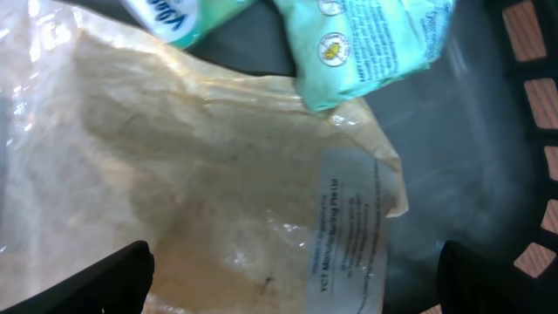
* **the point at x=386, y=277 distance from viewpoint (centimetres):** 16.7
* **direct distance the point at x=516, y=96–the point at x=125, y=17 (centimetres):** 19.3
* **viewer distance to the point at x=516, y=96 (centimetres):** 13.9
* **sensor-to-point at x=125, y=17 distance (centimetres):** 13.2
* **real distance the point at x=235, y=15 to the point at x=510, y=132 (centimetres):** 15.4
